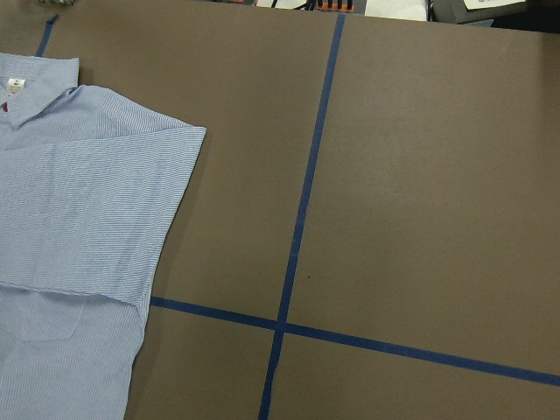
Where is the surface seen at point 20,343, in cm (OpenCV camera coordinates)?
(-28.5, 14.7, 44.1)

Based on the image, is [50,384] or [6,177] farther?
[6,177]

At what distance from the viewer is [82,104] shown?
52.2cm

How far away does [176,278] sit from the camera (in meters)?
0.46

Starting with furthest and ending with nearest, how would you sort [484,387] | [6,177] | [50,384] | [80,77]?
[80,77] > [6,177] > [50,384] > [484,387]

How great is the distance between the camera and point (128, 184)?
19.28 inches

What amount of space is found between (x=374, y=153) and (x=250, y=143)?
0.15 metres

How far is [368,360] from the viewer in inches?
16.32

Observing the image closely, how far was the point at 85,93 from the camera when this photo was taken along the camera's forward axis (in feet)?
1.71

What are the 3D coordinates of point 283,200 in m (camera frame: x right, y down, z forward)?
(0.002, -0.009, 0.468)

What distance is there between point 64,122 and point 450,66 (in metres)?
0.49

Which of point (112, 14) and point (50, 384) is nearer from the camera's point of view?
point (50, 384)

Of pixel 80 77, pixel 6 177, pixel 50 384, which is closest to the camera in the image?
pixel 50 384

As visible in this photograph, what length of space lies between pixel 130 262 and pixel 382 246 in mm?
282

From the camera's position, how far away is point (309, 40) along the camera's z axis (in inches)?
20.50

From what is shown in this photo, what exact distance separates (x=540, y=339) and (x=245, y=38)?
0.49 m

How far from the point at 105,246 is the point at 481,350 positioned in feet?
1.38

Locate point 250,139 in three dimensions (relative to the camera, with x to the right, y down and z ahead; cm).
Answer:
(-3.7, -8.4, 49.3)

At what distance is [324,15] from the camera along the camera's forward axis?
528 mm

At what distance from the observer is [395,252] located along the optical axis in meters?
0.44

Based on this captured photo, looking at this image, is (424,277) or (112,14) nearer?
(424,277)

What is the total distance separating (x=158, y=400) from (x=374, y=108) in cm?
40.7

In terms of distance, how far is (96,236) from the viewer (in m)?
0.47
